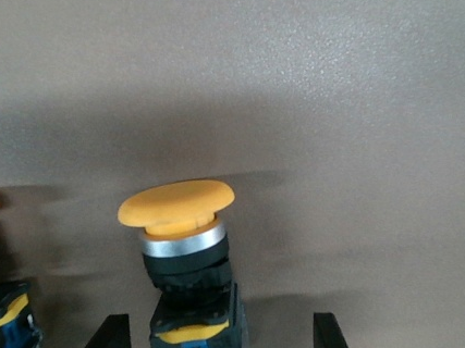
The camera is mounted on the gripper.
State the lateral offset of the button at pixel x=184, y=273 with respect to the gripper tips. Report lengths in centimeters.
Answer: 1 cm left
